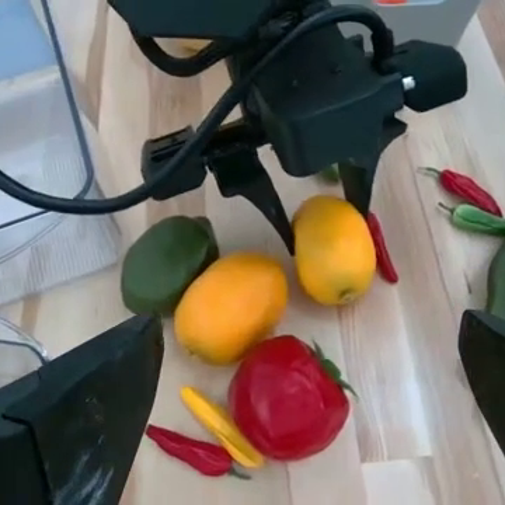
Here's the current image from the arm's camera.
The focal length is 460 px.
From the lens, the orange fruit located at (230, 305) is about 27 cm away.
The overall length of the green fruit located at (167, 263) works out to 8 cm.
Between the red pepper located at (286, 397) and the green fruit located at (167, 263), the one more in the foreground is the red pepper.
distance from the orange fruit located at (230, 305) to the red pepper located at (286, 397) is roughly 6 cm
